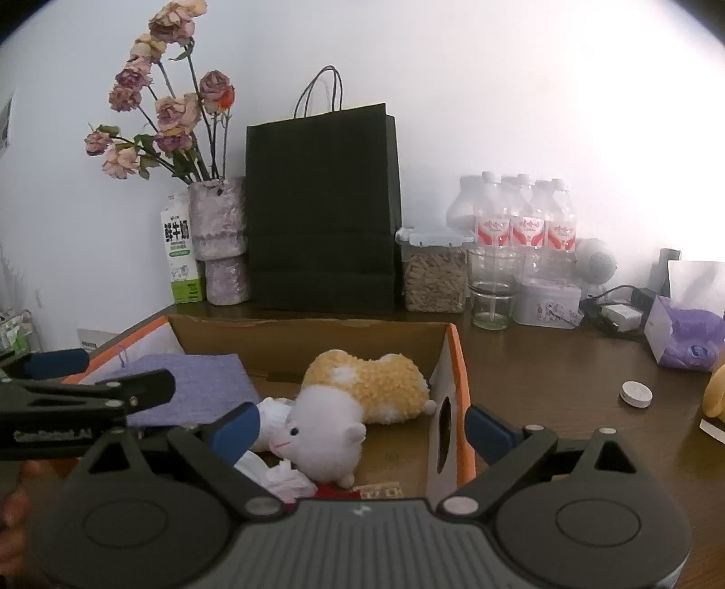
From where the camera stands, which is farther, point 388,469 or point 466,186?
point 466,186

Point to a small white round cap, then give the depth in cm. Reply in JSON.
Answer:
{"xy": [635, 394], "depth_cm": 27.0}

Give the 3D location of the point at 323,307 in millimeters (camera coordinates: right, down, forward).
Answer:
(-66, -32, 560)

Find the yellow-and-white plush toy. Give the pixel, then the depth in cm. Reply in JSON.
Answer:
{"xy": [357, 399], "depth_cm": 25.1}

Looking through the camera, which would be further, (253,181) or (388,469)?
(253,181)

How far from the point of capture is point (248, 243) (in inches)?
21.97

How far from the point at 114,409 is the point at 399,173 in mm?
549

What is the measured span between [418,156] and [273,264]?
32.1 cm

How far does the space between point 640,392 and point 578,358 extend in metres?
0.108

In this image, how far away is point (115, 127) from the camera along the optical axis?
1.521ft

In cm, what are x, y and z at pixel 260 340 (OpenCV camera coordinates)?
(-11.0, 1.4, 35.0)

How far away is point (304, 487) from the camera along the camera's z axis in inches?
7.69

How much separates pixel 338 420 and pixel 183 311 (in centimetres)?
52.3

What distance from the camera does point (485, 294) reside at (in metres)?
0.459

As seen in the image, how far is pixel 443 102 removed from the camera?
0.488 m

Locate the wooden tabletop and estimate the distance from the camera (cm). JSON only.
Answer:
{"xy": [543, 362], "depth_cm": 37.1}

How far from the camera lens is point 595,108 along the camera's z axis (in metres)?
0.412

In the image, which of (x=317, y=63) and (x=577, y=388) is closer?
(x=577, y=388)

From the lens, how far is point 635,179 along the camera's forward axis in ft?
1.441

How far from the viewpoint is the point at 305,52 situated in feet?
1.614
